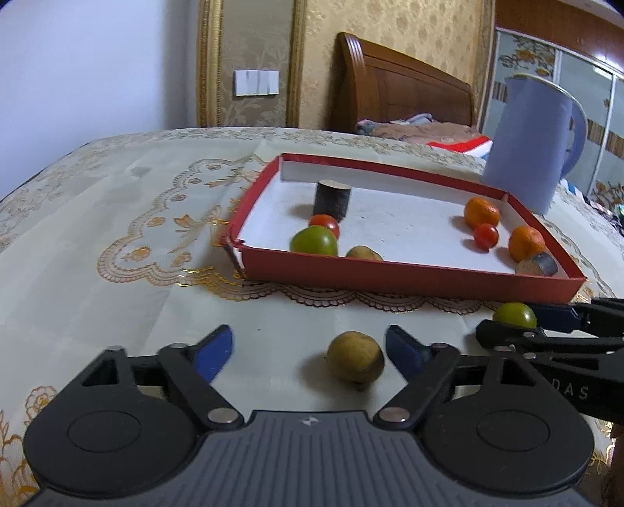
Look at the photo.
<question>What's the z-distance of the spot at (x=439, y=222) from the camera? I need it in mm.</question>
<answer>296 millimeters.</answer>
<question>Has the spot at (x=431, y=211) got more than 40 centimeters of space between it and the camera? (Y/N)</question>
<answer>N.</answer>
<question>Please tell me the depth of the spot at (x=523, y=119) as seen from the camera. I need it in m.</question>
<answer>0.337 meters.</answer>
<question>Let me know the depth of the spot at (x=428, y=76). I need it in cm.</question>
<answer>144.4 centimeters.</answer>
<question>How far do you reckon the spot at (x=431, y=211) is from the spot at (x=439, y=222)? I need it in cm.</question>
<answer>2.4 centimeters.</answer>
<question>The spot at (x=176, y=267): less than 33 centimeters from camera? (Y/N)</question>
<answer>Y.</answer>
